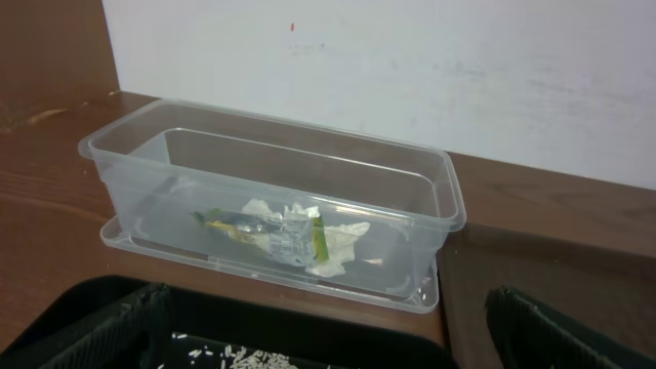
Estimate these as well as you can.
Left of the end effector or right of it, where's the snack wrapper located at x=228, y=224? left
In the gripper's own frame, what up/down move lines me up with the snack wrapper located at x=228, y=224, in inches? down: 3.4 in
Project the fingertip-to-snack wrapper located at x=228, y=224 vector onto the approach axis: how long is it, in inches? roughly 6.9 in
